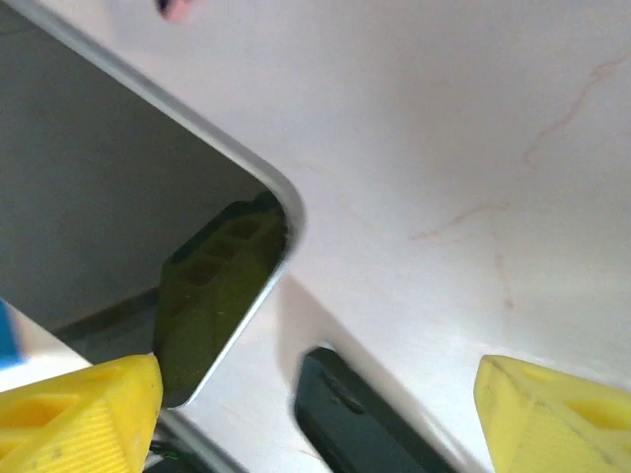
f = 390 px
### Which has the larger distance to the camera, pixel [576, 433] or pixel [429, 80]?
Pixel [429, 80]

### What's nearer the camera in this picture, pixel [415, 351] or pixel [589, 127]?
Pixel [589, 127]

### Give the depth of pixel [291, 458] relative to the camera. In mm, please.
283 millimetres

